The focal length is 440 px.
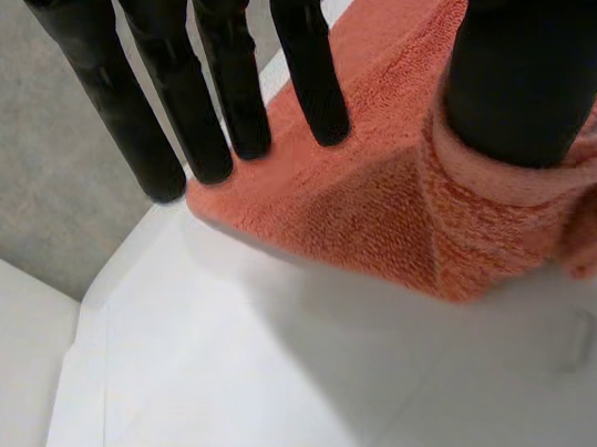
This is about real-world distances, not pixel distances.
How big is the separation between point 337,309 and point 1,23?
558 millimetres

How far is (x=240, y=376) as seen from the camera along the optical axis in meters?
0.19

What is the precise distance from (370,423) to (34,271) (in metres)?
0.58

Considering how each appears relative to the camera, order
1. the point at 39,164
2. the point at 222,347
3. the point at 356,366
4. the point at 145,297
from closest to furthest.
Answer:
the point at 356,366, the point at 222,347, the point at 145,297, the point at 39,164

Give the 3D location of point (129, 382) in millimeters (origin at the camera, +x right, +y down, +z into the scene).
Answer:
(-109, 103, 279)

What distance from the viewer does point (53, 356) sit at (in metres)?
0.43

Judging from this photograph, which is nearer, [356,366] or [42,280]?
[356,366]

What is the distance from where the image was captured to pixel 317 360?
0.17 meters

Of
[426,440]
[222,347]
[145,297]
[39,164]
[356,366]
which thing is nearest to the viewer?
[426,440]

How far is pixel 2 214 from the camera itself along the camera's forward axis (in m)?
0.55

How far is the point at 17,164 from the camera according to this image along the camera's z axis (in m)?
0.54

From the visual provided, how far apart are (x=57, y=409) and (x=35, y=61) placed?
1.347 feet

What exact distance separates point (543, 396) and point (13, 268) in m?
0.61

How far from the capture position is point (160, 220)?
0.51 metres

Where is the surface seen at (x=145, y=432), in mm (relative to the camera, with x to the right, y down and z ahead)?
(-80, 109, 225)

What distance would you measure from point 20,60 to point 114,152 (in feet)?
0.49

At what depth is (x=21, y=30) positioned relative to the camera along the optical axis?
0.51 m

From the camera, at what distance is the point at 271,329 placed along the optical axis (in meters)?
0.20

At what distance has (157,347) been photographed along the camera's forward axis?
0.28 meters

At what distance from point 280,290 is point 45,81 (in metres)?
0.49

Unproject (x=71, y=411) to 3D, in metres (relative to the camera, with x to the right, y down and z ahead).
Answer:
(-0.172, 0.143, 0.327)

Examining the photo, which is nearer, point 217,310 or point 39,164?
point 217,310

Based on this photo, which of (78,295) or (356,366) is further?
(78,295)
